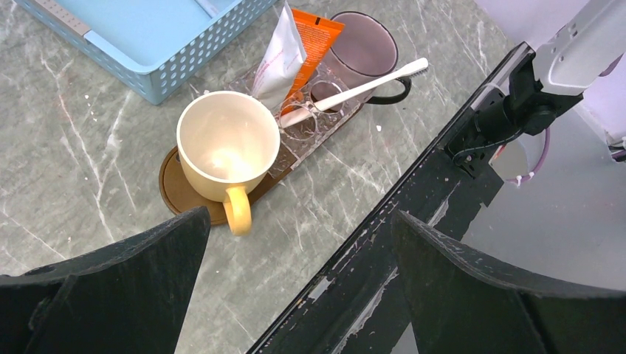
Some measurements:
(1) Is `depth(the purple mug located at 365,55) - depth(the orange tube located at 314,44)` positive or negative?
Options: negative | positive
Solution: positive
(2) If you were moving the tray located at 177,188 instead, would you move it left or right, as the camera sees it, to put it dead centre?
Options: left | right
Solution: right
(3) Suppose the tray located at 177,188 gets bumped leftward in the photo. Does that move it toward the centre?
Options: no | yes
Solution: no
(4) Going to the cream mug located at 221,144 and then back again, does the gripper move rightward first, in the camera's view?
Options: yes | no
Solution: no
